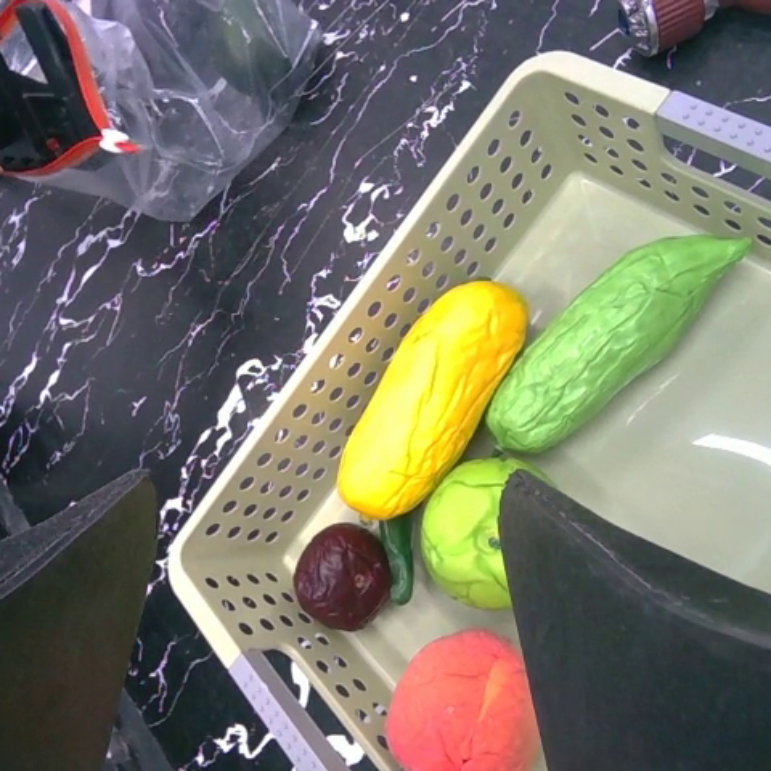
Which side of the dark cucumber at (x=392, y=529), left or right from the camera's view, is nearer to the green cucumber at (x=620, y=328) for a hand to reach in?
Answer:
right
If some code reports x(the green cucumber at (x=620, y=328)) > x(the green round fruit at (x=460, y=530)) for this photo, which way across the image, left or right, does its x-axis run?
Answer:
right
